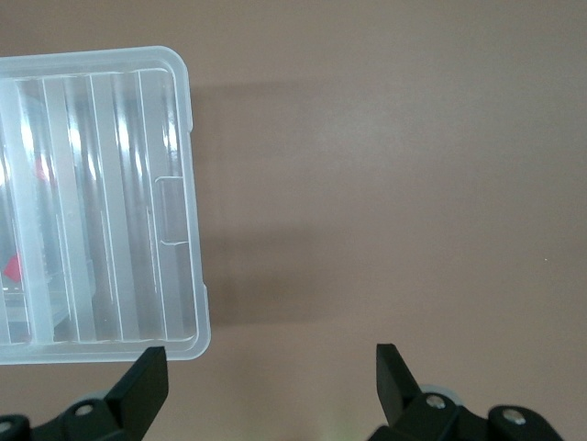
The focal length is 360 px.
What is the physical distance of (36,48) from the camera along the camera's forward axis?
0.59 metres

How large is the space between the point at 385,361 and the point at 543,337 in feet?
2.15

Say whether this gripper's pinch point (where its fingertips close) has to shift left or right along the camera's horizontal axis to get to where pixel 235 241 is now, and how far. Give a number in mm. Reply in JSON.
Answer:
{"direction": "left", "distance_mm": 97}

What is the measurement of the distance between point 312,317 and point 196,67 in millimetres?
474

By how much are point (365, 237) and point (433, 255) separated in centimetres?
12.2

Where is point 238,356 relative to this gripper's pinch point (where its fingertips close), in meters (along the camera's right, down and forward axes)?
(-0.095, 0.186, 0.482)

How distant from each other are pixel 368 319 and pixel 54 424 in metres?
0.57

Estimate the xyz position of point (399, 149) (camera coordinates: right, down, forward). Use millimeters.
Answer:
(174, -122, 594)

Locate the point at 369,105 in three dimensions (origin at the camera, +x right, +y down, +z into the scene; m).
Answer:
(0.122, -0.194, 0.588)

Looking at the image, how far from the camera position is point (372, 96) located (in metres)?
0.59

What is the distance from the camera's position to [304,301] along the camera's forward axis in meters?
0.63

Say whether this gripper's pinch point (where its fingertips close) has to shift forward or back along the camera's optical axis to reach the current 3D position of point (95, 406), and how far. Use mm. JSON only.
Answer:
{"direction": "back", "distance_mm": 58}

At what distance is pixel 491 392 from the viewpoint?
25.18 inches

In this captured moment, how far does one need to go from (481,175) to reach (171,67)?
501 mm

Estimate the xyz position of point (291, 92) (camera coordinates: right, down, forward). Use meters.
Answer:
(-0.008, -0.216, 0.592)

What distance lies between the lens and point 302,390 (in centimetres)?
65.0

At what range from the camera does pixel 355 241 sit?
61.9cm

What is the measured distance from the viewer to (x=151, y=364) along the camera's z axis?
0.440 ft

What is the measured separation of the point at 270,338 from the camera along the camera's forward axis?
64.2cm

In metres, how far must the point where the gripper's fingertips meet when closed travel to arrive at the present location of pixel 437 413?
0.08

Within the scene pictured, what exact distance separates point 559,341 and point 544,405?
0.12 m

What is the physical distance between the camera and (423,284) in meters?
0.62
